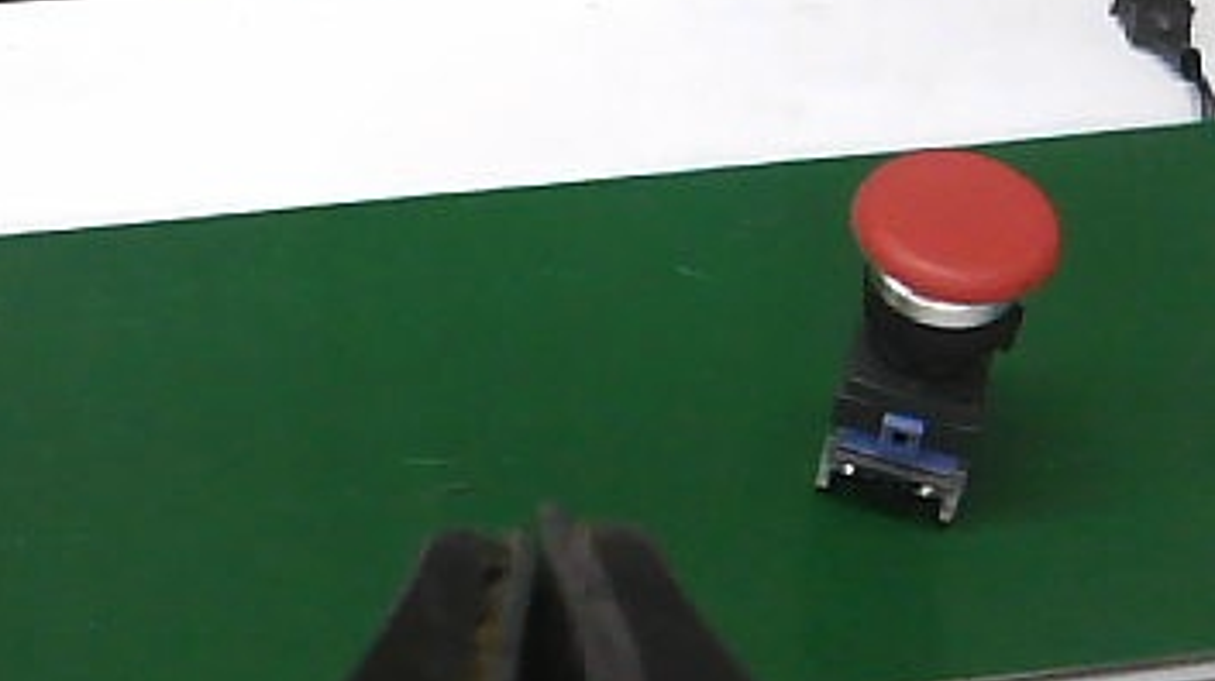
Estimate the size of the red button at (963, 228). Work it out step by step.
True span ≈ 3.7 cm
Opposite edges: (855, 228), (1058, 228)
Span in pixels = 1058 - 855 = 203 px
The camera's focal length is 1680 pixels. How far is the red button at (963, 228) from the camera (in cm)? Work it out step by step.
Distance from the camera = focal length * true span / span in pixels = 1680 * 3.7 / 203 = 30.6 cm
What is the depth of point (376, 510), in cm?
36.0
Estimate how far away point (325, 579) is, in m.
0.348
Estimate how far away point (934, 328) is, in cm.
32.3
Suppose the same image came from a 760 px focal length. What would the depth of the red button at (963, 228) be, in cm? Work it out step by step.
Distance from the camera = focal length * true span / span in pixels = 760 * 3.7 / 203 = 13.9 cm
